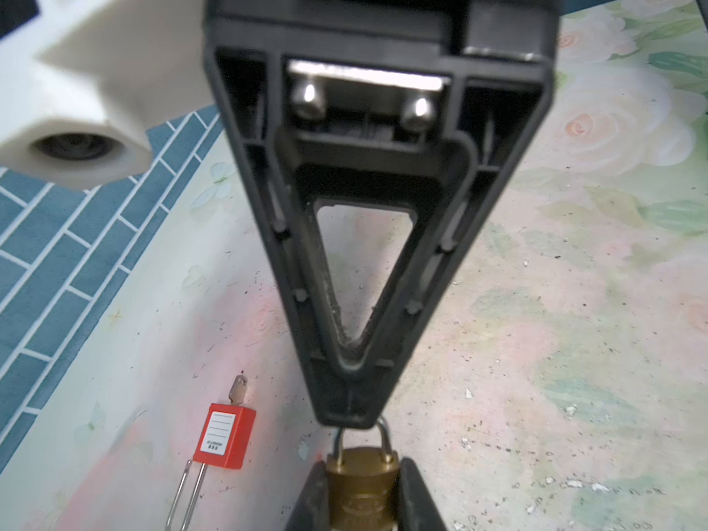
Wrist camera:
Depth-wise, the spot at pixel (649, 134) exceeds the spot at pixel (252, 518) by 1.9 in.
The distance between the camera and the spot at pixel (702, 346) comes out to 7.4 in.
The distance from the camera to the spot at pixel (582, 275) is 9.4 in.
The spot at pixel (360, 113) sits 2.7 in from the camera.
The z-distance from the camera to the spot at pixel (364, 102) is 2.6 in.
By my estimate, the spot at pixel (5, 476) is 14.8 in from the camera.
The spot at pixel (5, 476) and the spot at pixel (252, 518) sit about 14.8 in from each other.
